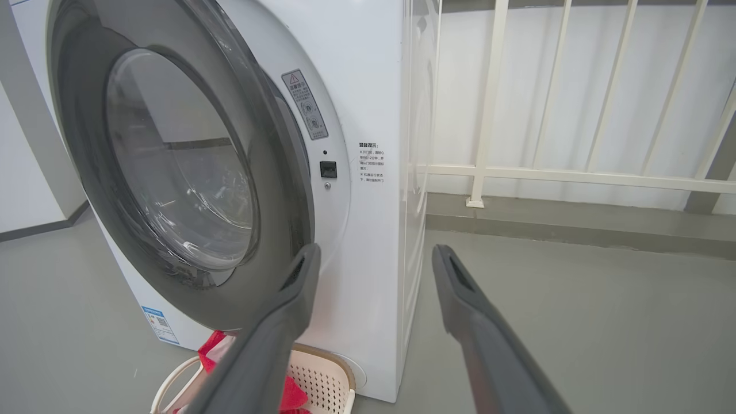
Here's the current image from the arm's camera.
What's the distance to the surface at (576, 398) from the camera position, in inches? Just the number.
21.3
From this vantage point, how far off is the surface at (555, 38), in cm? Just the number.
102.6
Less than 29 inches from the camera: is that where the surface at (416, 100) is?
Yes.
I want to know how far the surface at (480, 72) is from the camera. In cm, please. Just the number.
110.7
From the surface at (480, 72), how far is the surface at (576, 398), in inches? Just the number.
43.9
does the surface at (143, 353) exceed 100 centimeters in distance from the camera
No.
